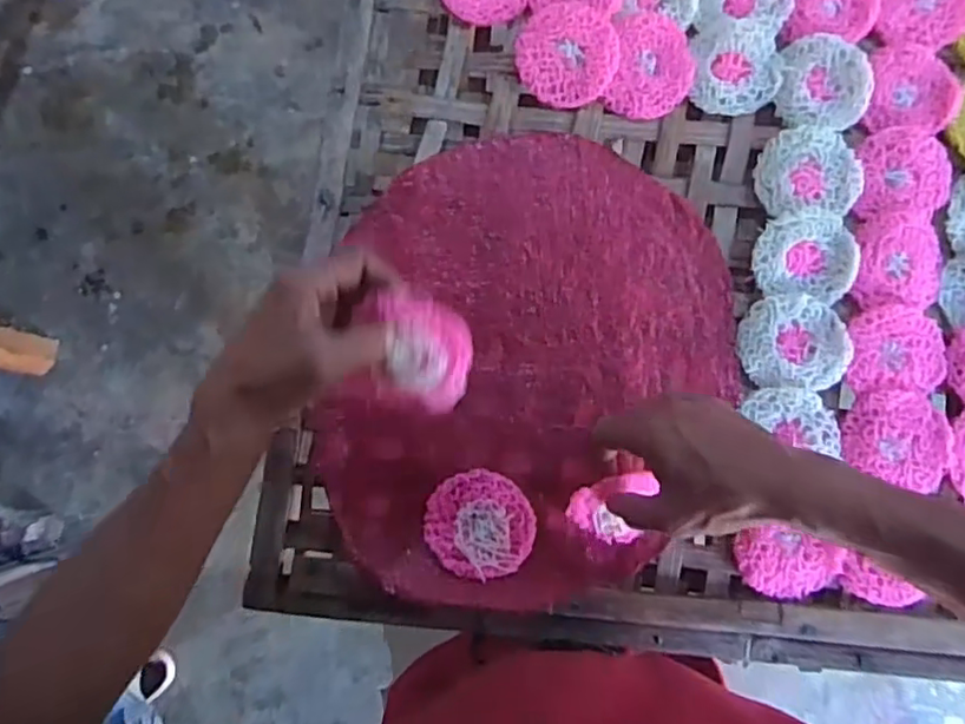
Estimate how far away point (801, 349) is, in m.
0.538
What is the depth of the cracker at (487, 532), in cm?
53.1
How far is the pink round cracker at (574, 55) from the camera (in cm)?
56.5
